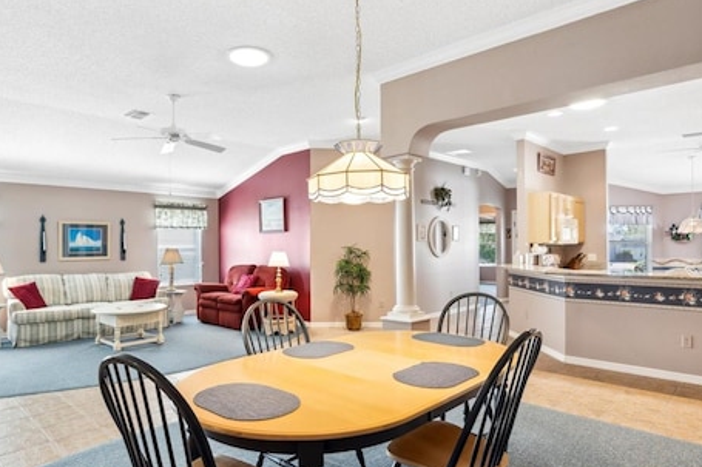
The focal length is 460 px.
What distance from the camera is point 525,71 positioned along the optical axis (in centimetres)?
322

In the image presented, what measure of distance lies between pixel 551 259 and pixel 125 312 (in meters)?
5.54

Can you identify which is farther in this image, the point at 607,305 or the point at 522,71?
the point at 607,305

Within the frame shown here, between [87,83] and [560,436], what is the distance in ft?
15.5

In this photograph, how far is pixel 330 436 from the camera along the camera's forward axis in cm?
141

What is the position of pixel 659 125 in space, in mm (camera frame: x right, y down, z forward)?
(3780, -1322, 6009)

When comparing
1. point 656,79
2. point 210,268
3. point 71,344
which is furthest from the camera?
point 210,268

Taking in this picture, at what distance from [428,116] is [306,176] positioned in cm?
340

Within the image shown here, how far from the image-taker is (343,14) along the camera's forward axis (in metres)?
2.98

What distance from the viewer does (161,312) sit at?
558cm

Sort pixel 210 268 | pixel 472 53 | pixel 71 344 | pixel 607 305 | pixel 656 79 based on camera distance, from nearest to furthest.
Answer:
pixel 656 79
pixel 472 53
pixel 607 305
pixel 71 344
pixel 210 268

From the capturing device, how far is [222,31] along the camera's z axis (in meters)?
3.14

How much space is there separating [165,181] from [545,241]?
6.13 meters

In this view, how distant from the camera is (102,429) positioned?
3.04 m

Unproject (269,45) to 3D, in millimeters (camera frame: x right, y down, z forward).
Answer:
(-615, -1389, 3394)

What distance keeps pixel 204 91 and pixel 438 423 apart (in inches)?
144

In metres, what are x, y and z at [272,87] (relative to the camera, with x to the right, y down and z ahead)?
(-0.76, -1.38, 4.33)

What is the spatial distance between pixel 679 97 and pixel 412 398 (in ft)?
15.8

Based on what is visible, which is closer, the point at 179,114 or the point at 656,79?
the point at 656,79

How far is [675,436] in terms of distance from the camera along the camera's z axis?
308cm

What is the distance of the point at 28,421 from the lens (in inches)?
124

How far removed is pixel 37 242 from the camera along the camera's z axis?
6583 mm

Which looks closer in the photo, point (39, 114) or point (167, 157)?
point (39, 114)
